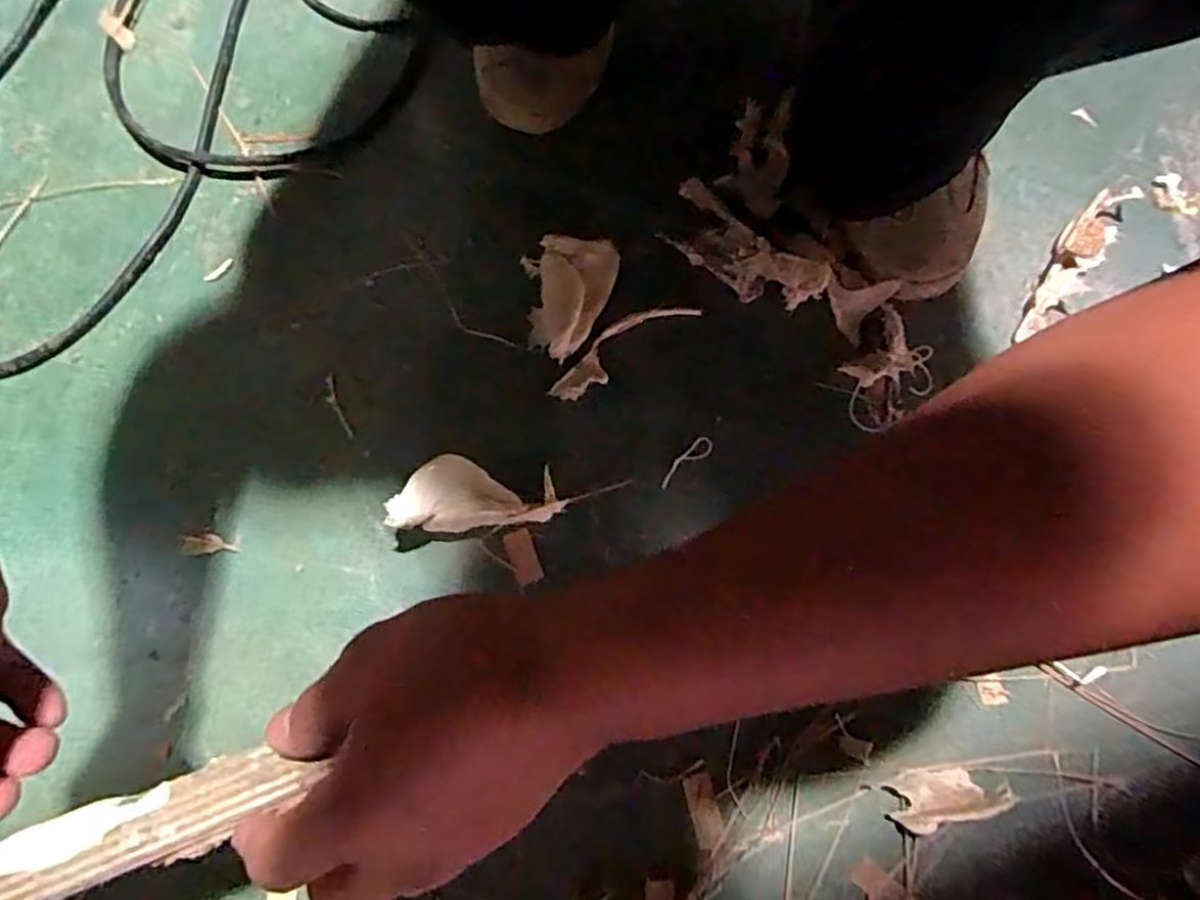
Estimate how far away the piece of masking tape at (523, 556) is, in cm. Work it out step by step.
Opposite edges: (513, 529), (531, 584)
Real span ≈ 4.0 cm
Apparent span = √((531 − 513)² + (584 − 529)²) = 58 px
Focal length ≈ 690 px
Distance = focal length × real span ÷ apparent span = 690 × 4.0 ÷ 58 = 47.6 cm
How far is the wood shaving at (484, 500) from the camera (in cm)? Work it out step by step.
Opposite edges: (383, 522), (628, 482)
Real span ≈ 16.8 cm
Apparent span = √((628 − 383)² + (522 − 482)²) = 248 px
Distance = focal length × real span ÷ apparent span = 690 × 16.8 ÷ 248 = 46.7 cm
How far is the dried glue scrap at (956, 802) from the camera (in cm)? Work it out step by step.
Opposite edges: (887, 817), (1006, 784)
Real span ≈ 7.8 cm
Apparent span = √((1006 − 887)² + (817 − 784)²) = 123 px
Distance = focal length × real span ÷ apparent span = 690 × 7.8 ÷ 123 = 43.8 cm
